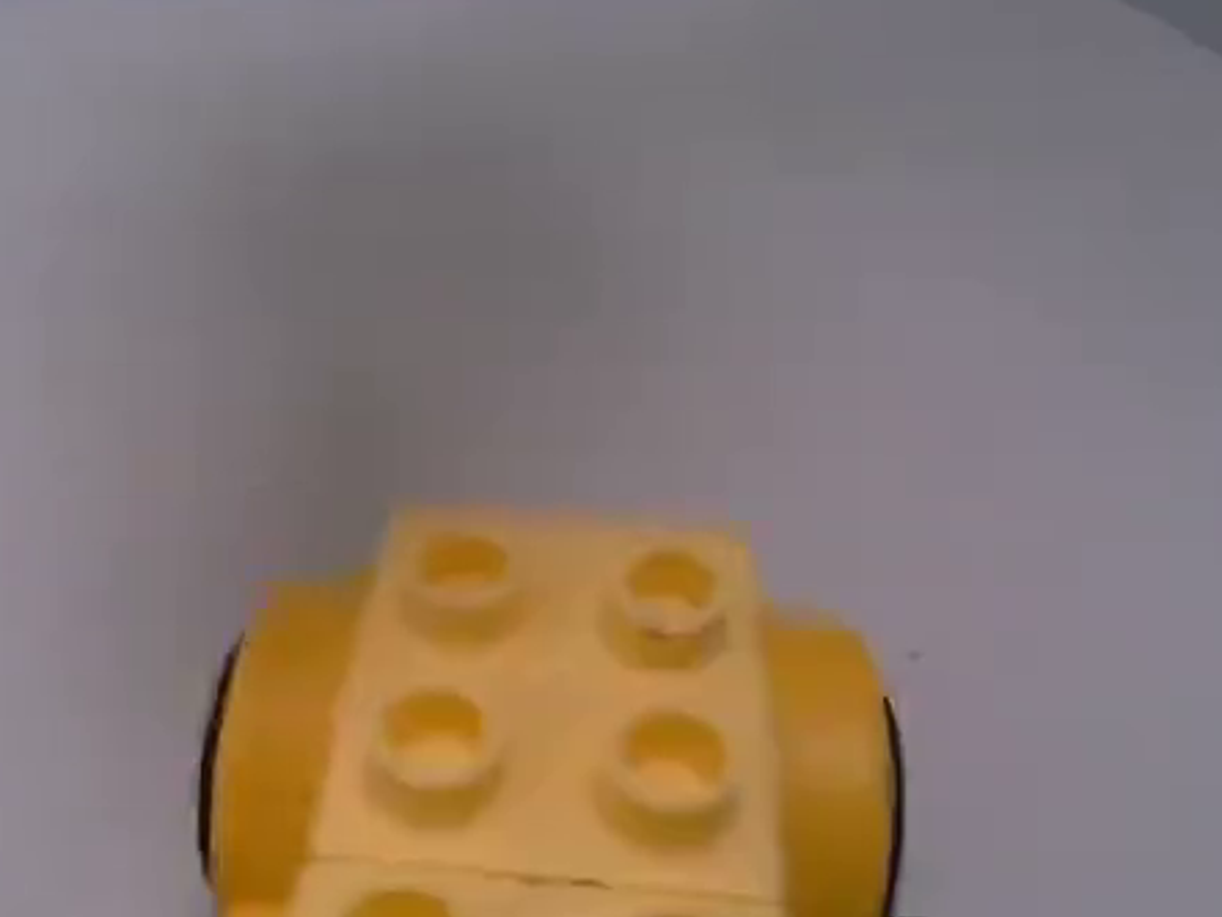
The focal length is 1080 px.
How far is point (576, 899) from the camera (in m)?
0.068
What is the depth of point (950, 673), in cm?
13.5
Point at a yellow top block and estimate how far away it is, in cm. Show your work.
Position in the image: (554, 709)
Edges: (348, 679), (770, 718)
Size in the image = √((770 − 348)² + (718 − 679)²) = 424 px
Physical size ≈ 3.1 cm
Depth = focal length × physical size ÷ size in the image = 1080 × 3.1 ÷ 424 = 7.9 cm
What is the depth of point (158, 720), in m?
0.127
